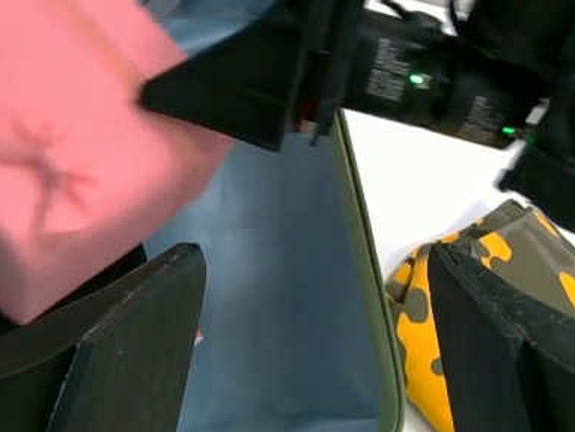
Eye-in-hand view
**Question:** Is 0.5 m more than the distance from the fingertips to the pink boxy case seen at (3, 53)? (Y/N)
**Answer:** Y.

